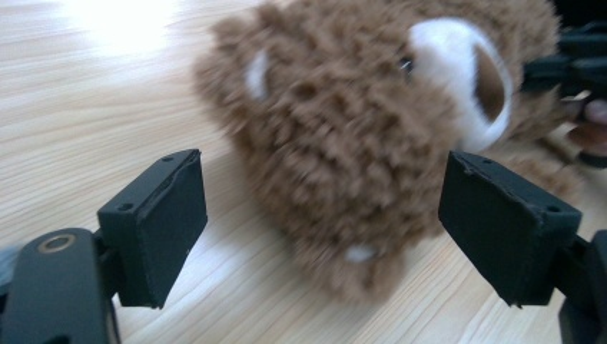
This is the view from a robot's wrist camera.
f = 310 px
[INFO] more remote of the spot at pixel (584, 212) and the spot at pixel (537, 234): the spot at pixel (584, 212)
[INFO] the spot at pixel (487, 270) depth estimate: 83 mm
[INFO] nearer item, the spot at pixel (285, 199) vs the spot at pixel (39, 179): the spot at pixel (285, 199)
[INFO] depth at the spot at pixel (149, 146): 192 mm
[INFO] the spot at pixel (0, 198) depth: 156 mm
